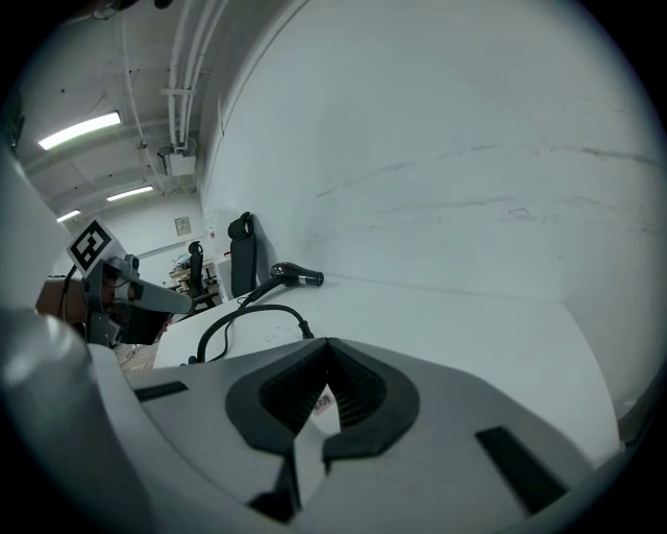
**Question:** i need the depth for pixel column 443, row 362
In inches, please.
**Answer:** 6.7

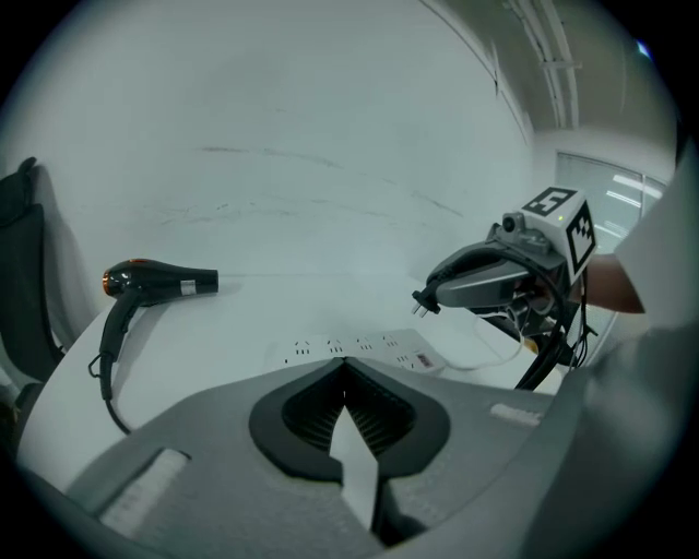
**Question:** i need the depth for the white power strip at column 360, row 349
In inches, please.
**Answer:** 8.5

